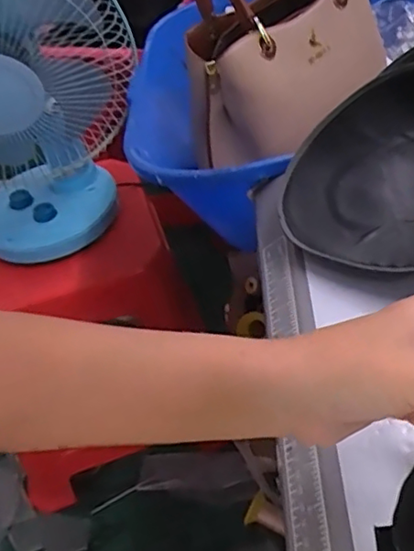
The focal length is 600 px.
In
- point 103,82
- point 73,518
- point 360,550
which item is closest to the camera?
point 360,550

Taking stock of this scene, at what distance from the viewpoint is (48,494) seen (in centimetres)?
118.9

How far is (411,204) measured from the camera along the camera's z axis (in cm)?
45.6

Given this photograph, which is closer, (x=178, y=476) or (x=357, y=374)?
(x=357, y=374)

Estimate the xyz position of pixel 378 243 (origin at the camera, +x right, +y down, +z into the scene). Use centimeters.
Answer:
(13.0, -2.5, 43.7)

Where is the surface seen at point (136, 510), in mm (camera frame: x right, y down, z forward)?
(-122, 425, 1148)

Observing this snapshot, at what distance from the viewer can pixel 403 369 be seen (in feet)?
0.817

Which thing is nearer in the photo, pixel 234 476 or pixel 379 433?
pixel 379 433

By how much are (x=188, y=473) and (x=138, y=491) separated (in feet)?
0.312

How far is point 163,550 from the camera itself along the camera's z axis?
3.584ft

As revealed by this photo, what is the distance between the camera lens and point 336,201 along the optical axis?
0.467 meters

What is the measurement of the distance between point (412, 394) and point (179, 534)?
952 millimetres

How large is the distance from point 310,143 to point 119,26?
372 mm

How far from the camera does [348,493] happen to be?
34.4cm

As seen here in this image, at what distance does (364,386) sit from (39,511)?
3.469ft

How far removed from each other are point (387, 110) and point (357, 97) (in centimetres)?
2.8

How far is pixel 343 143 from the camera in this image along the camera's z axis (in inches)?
18.99

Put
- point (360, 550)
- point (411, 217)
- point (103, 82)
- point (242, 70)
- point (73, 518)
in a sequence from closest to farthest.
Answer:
point (360, 550)
point (411, 217)
point (242, 70)
point (103, 82)
point (73, 518)

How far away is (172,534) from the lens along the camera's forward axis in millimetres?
1108

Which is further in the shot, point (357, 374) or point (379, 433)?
point (379, 433)

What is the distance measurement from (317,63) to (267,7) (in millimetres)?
87

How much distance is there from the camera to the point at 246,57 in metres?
0.604

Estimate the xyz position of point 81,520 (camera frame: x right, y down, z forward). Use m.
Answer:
(-0.222, 0.440, 1.155)
